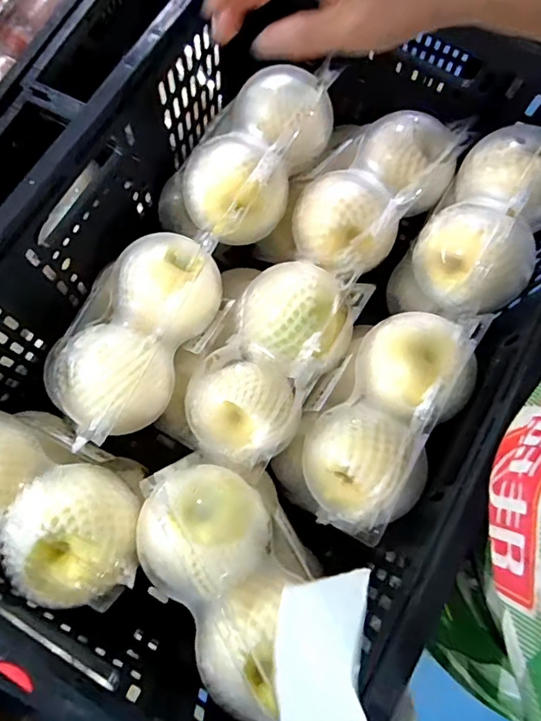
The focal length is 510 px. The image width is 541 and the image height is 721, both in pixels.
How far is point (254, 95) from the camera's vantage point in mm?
460

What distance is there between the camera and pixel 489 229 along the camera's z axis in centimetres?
42.1

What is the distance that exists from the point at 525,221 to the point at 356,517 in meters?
0.279

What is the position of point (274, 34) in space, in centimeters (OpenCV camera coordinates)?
(0.1, -18.6, 28.7)

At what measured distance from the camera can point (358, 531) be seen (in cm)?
37.9

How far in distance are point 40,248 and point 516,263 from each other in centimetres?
39.3

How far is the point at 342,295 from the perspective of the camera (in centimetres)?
43.6

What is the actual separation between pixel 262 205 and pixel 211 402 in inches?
7.18

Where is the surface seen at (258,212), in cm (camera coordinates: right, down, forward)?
(-1.3, -13.6, 46.1)

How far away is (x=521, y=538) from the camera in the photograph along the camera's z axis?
0.904 ft

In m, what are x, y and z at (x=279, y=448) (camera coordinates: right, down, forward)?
(0.006, 0.073, 0.432)

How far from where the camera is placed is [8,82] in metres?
0.640

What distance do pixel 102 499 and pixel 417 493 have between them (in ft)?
0.771

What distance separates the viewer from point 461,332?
413mm

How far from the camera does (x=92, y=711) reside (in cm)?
29.7

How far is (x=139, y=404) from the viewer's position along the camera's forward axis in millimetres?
409

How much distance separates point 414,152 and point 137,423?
13.63 inches

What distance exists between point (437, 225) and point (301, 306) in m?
0.141
